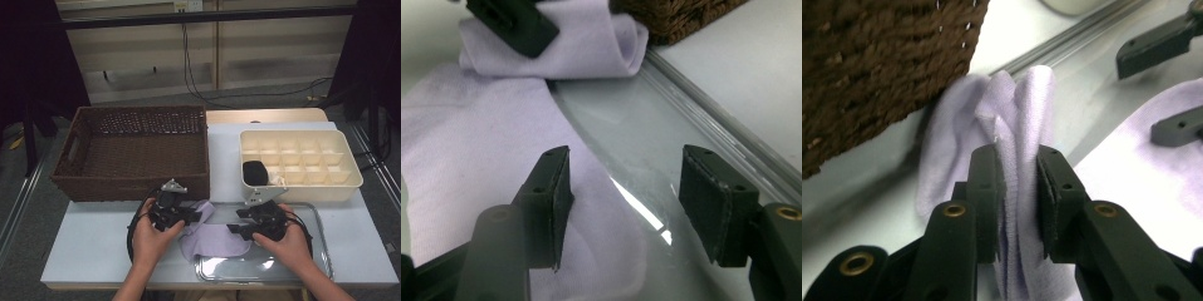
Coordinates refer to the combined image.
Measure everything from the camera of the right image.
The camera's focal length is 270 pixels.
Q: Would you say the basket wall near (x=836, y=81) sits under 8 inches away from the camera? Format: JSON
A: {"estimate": true}
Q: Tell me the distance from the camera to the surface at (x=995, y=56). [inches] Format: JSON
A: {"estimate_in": 6.2}
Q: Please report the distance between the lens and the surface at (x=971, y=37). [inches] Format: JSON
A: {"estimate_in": 4.4}
